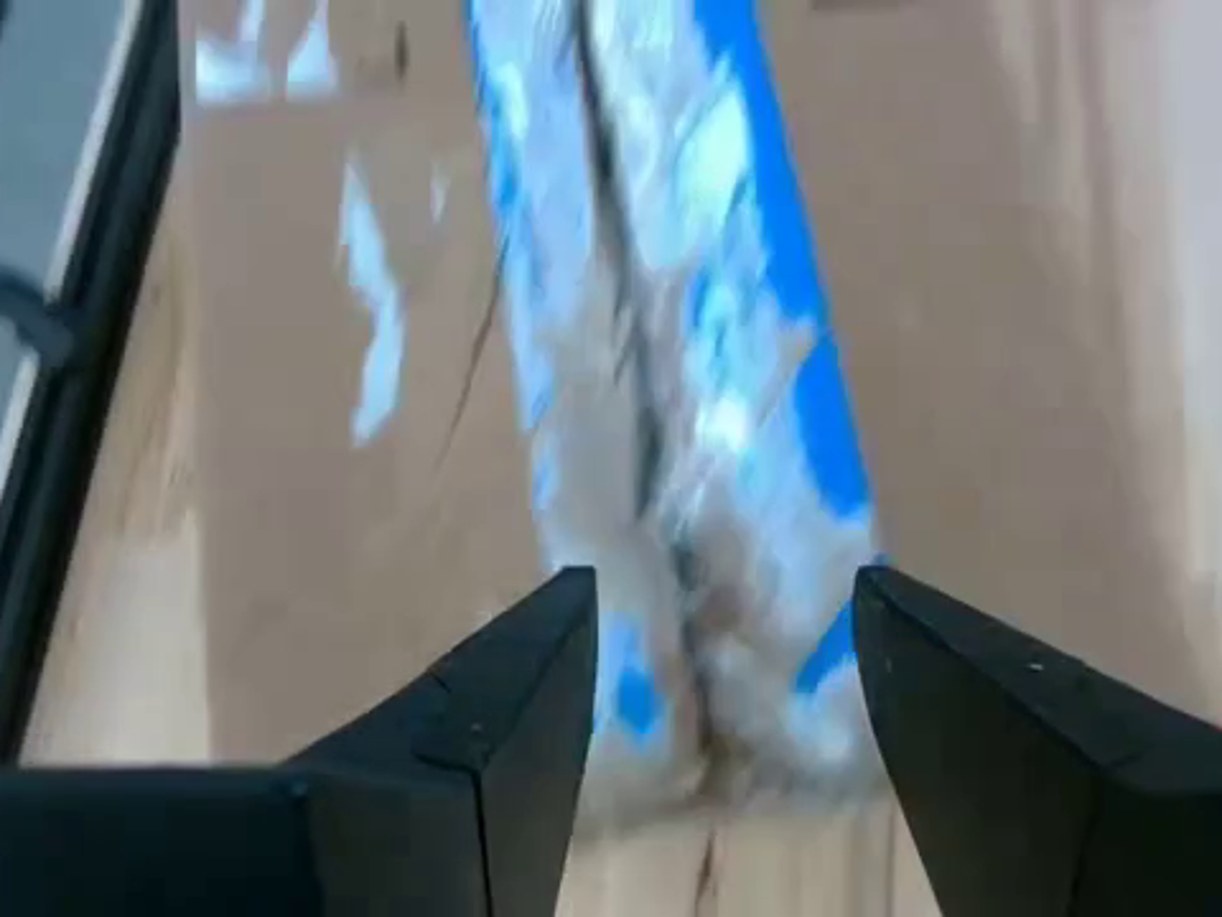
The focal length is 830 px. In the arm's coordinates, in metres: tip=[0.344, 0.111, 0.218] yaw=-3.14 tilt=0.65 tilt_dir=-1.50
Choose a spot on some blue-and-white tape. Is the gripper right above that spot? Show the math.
Blue-and-white tape: pixel (668, 383)
Going straight down, the gripper lands at: (727, 650)
Gap right in the picture ≈ -0.012 m
Gap up in the picture ≈ 0.059 m
Picture right, in the arm's axes = (cos(yaw), sin(yaw)) = (cos(-3.14), sin(-3.14)) = (-1.000, -0.002)
Picture up, in the arm's axes = (-sin(yaw), cos(yaw)) = (0.002, -1.000)
Move = gap right · picture right + gap up · picture up = -0.012 · (-1.000, -0.002) + 0.059 · (0.002, -1.000) = (0.012, -0.059) m
New position = tip + move = (0.344, 0.111) + (0.012, -0.059) = (0.356, 0.052) m
Distance to move = √(0.012² + (-0.059)²) = 0.060 m
Lined up (within 0.02 m)? 0.060 ≥ 0.02, so no
